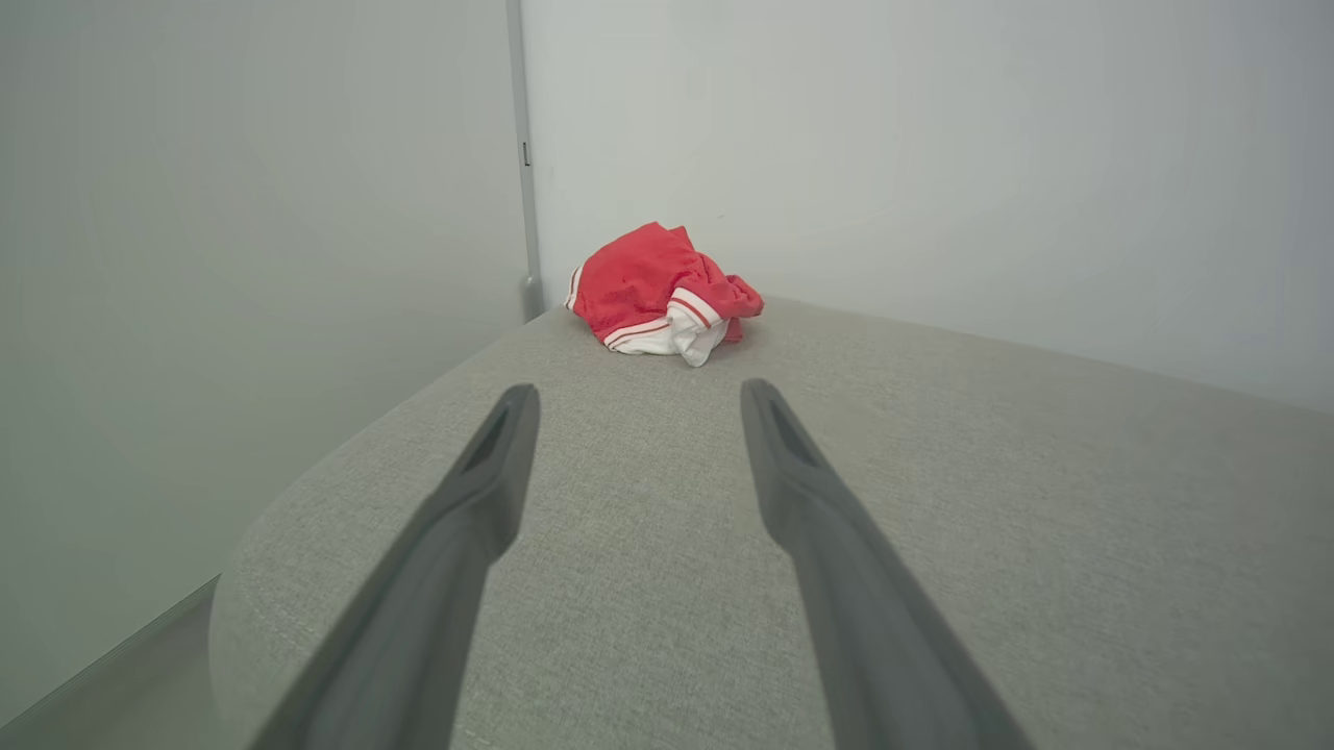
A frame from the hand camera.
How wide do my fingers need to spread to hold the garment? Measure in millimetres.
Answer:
115 mm
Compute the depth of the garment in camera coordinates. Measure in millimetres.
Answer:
400 mm
